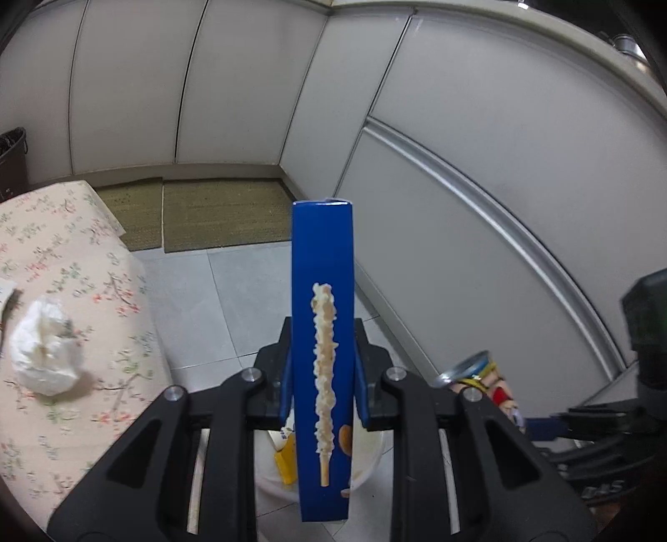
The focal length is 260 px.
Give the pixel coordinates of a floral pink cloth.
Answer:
(62, 258)

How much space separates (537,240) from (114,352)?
0.515m

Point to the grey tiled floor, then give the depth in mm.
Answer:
[233, 300], 539 mm

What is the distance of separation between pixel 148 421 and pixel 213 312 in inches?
19.26

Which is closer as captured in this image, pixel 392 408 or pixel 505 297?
pixel 392 408

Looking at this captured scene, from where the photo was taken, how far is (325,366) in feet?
0.287

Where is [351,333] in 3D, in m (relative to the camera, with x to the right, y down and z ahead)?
(0.011, 0.026, 0.090)

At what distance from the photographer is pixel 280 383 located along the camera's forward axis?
7.4cm

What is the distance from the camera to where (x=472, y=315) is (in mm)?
383

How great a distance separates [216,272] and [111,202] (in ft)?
1.573

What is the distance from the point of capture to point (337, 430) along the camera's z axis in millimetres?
84

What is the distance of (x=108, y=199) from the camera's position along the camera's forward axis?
0.603 m

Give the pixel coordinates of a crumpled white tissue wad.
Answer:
(43, 354)

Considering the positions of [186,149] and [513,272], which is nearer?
[513,272]

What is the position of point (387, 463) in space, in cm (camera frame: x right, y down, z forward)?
(12.2, 37.8, 36.2)

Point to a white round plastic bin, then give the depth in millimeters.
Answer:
(367, 458), 233 millimeters

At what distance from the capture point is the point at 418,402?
62 millimetres

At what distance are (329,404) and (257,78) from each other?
2.879 feet

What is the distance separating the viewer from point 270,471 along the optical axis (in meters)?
0.185

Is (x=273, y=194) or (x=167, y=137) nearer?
(x=167, y=137)

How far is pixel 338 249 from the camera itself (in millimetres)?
95
